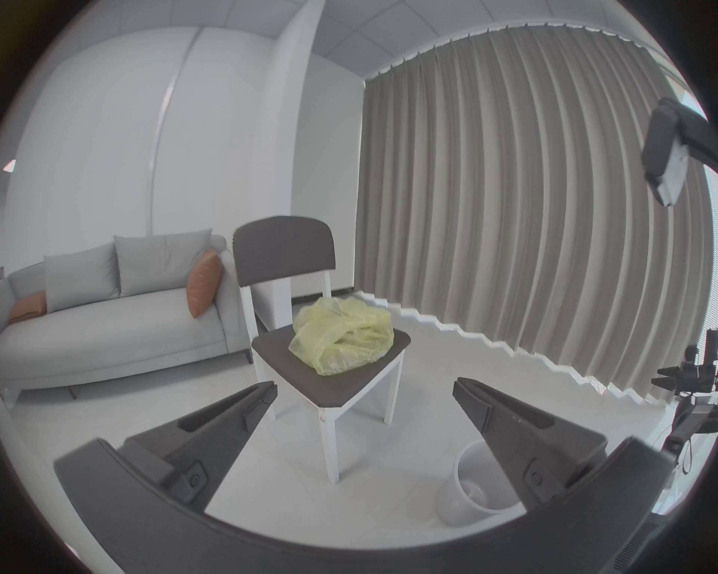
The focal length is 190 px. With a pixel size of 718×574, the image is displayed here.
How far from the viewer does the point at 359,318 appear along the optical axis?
0.50 metres

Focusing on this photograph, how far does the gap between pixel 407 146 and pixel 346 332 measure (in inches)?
77.32

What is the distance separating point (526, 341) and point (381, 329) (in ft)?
4.55

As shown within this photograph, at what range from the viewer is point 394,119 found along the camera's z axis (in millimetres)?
1631

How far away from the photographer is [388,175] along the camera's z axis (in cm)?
183.1

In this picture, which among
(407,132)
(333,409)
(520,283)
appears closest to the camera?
(333,409)

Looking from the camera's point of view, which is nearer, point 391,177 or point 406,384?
point 406,384

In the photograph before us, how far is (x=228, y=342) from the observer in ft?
2.96

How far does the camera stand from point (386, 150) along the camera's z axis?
1773 mm

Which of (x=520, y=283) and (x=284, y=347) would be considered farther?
(x=520, y=283)

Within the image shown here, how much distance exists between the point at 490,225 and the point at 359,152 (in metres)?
1.74

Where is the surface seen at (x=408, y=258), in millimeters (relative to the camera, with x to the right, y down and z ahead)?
(477, -287, 1810)

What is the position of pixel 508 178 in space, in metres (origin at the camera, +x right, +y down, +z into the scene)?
(1.086, -0.793, 1.064)

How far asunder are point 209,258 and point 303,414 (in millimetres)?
816

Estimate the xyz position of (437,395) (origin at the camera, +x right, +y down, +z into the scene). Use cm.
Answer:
(40.7, 55.0, 87.4)

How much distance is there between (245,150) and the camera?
1228mm

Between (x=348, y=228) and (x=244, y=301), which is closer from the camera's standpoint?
(x=244, y=301)

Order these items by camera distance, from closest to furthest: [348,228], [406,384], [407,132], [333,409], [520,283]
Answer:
[333,409]
[406,384]
[520,283]
[407,132]
[348,228]

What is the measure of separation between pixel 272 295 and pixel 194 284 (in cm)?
45.1

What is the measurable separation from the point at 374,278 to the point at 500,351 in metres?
1.47

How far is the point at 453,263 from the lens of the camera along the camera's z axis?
4.837ft

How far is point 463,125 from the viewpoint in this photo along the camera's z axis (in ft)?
3.75

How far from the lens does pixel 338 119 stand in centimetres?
176.6
